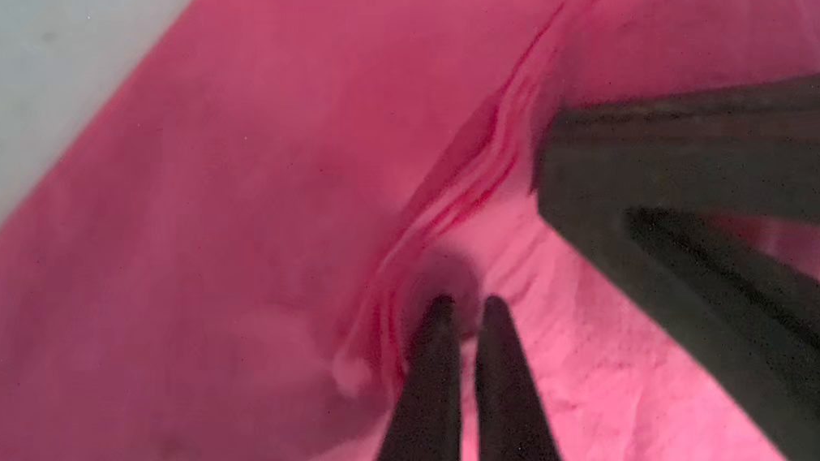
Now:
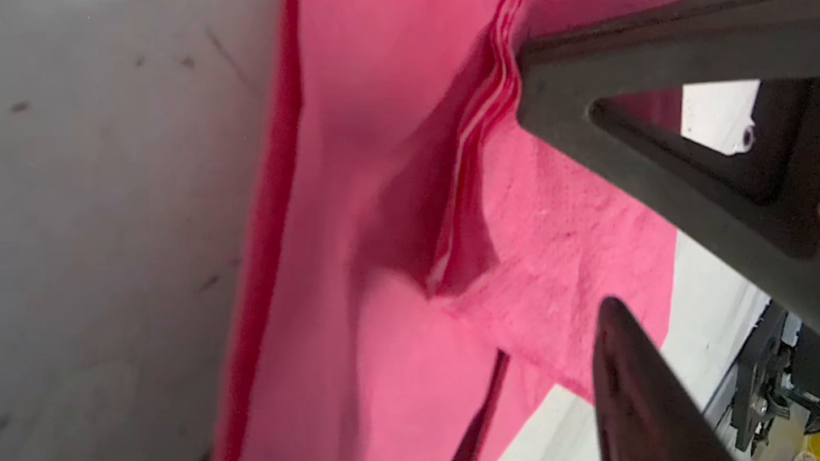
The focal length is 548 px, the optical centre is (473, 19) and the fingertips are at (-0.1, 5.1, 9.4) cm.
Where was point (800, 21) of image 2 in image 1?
out of view
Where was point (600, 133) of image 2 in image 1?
[637, 252]
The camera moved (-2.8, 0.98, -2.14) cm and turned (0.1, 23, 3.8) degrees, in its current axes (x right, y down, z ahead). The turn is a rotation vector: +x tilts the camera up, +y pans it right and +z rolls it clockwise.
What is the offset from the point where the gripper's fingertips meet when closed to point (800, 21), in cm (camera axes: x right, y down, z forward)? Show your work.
In image 1: out of view, so can't triangulate
Estimated depth ≈ 9.7 cm
Right of the camera = (x − centre x) × depth ÷ focal length = (800 − 473) × 9.7 ÷ 548 = 5.8 cm
Down from the camera = (y − centre y) × depth ÷ focal length = (21 − 19) × 9.7 ÷ 548 = 0.0 cm
Offset = (right, down, depth) − fingertips = (5.8, 0.0, 9.7) − (-0.1, 5.1, 9.4) = (5.9, -5.1, 0.3) cm
Between the fingers? no
